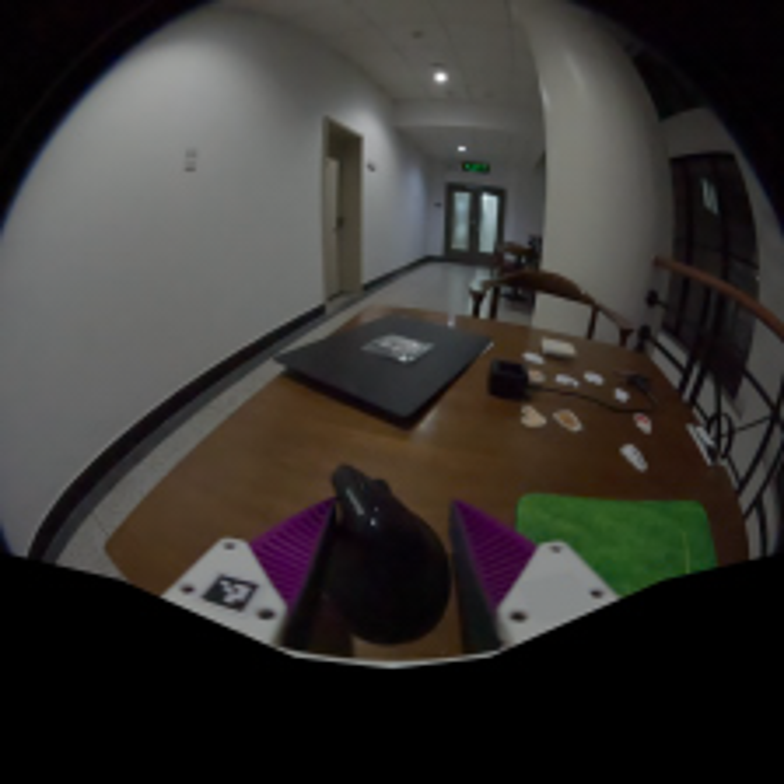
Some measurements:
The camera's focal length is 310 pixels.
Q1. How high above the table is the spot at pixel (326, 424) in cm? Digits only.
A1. 0.0

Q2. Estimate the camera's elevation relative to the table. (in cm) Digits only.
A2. 19.8

